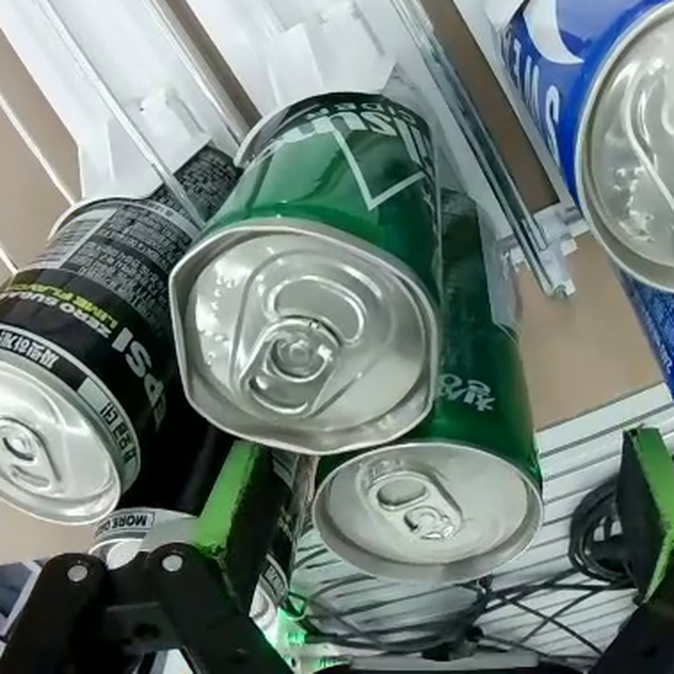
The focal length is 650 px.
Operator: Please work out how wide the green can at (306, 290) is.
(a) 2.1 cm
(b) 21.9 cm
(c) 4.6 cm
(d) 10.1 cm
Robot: c
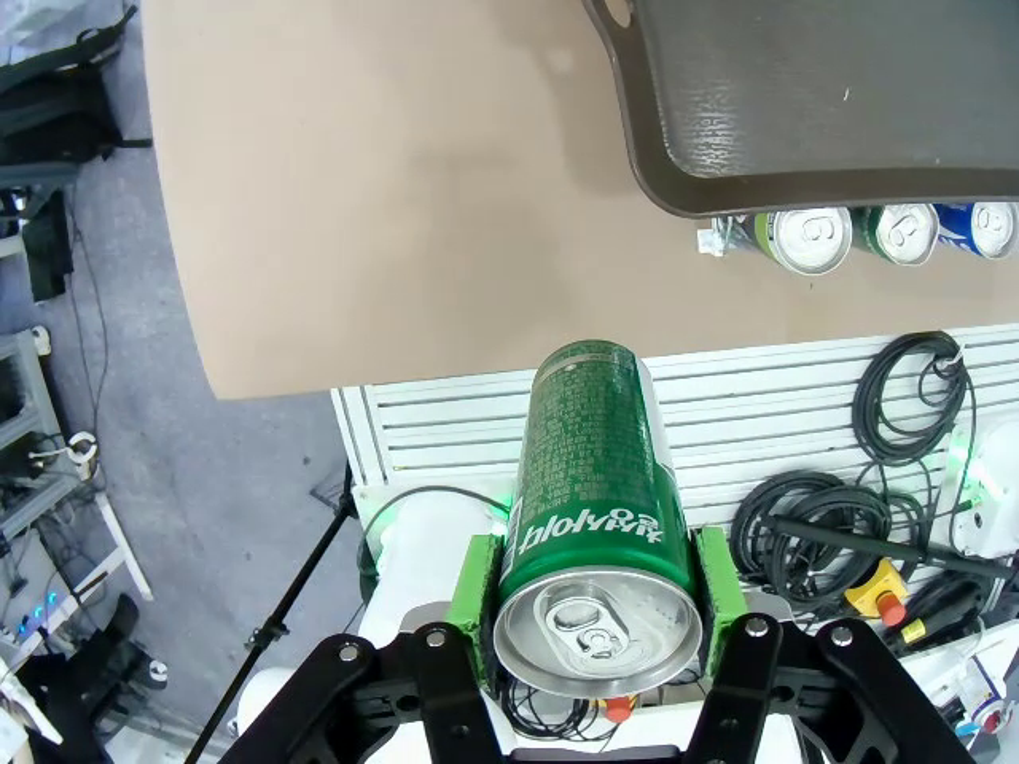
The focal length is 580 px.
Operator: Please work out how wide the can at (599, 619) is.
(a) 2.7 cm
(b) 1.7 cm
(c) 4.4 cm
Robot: c
